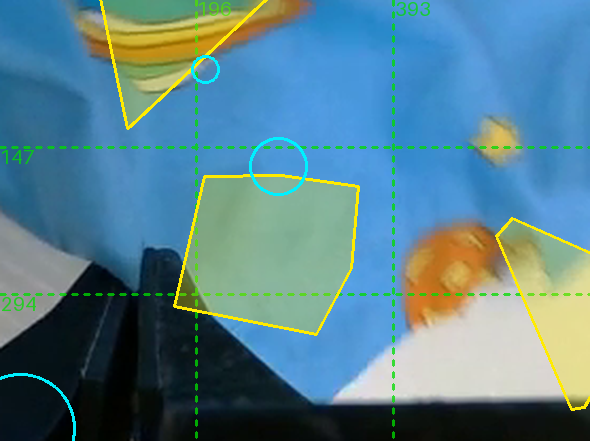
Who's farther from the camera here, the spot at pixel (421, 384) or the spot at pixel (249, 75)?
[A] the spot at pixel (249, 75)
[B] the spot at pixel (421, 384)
[B]
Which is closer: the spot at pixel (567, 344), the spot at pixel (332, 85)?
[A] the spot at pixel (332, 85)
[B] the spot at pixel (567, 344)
[A]
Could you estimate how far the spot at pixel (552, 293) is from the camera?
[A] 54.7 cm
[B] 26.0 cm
[B]
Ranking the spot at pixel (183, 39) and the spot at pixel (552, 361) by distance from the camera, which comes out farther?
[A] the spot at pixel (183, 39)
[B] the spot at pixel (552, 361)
[B]
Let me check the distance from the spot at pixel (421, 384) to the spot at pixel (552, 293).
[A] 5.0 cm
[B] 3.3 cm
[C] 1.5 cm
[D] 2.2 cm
[A]
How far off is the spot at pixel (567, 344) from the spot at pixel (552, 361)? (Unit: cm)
0.7 cm
